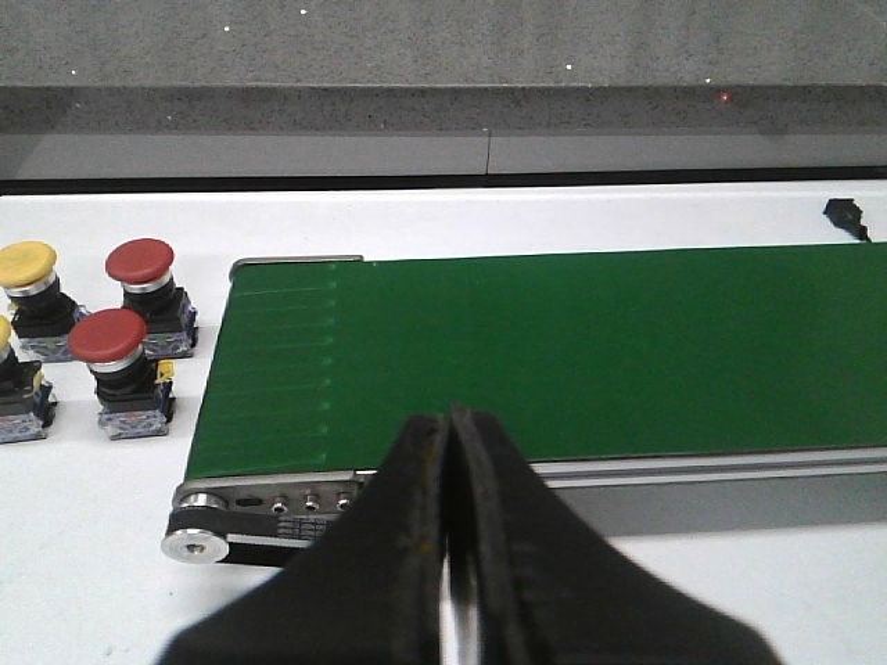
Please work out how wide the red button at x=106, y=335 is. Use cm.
Just about 3.7 centimeters.

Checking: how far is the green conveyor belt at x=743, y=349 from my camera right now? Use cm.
About 36.5 centimeters.

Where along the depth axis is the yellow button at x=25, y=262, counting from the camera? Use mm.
Maybe 397 millimeters.

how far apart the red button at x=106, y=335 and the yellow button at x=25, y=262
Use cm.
Straight line: 8.8 centimeters.

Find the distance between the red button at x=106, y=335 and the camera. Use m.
Close to 0.356 meters.

